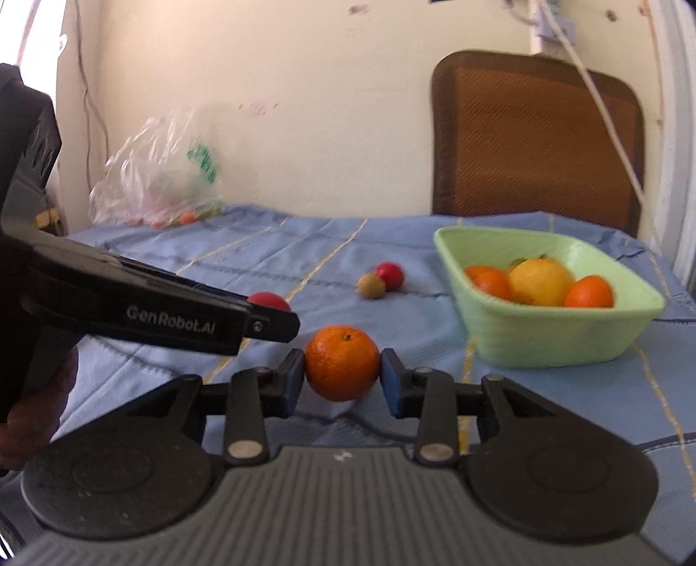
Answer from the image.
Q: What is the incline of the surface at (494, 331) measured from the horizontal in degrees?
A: ~66 degrees
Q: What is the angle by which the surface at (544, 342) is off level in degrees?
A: ~71 degrees
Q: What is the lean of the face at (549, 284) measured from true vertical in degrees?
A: ~46 degrees
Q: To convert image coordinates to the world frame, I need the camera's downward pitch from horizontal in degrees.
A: ~24 degrees
